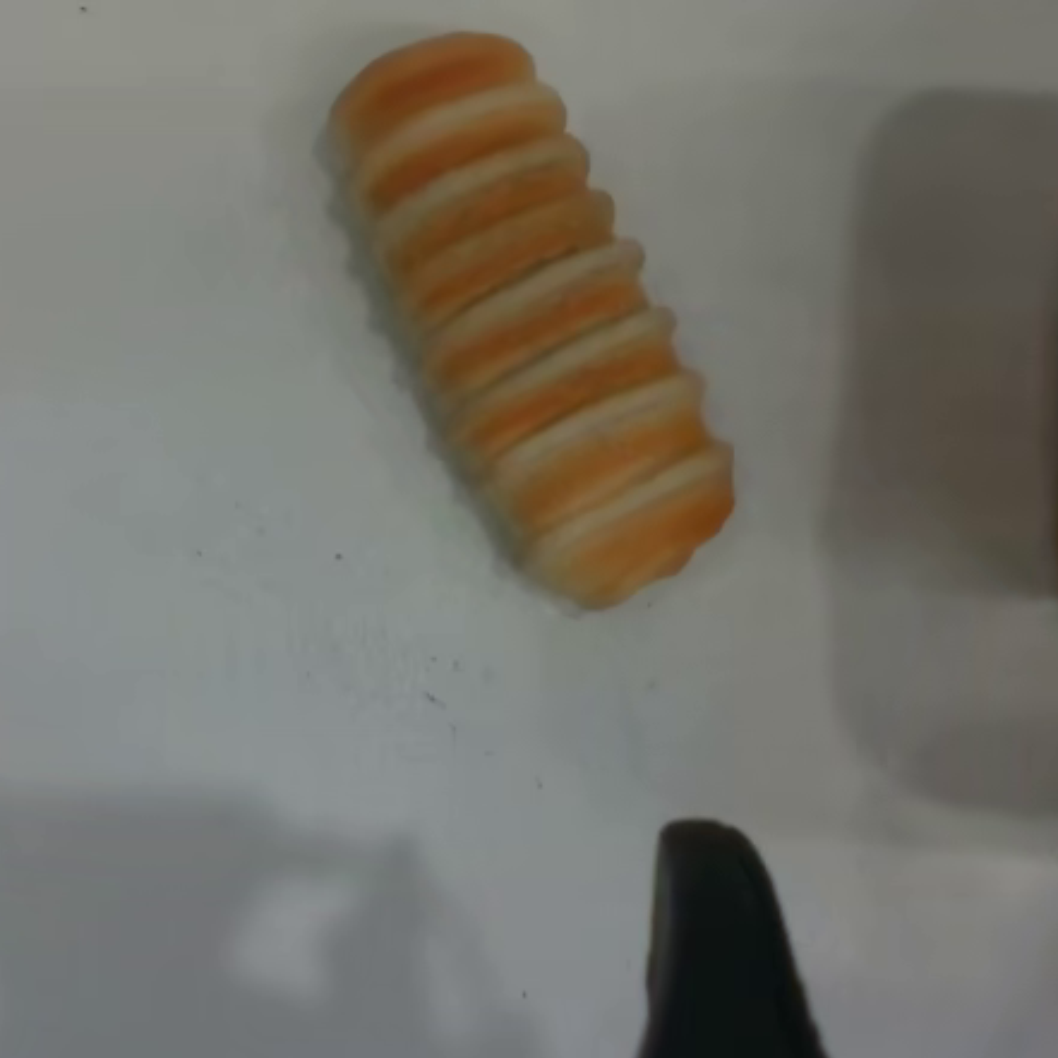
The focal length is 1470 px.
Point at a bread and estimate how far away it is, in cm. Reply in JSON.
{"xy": [562, 394], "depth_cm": 30.8}
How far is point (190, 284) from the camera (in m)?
0.342
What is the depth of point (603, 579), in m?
0.313
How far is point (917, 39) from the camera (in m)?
0.392
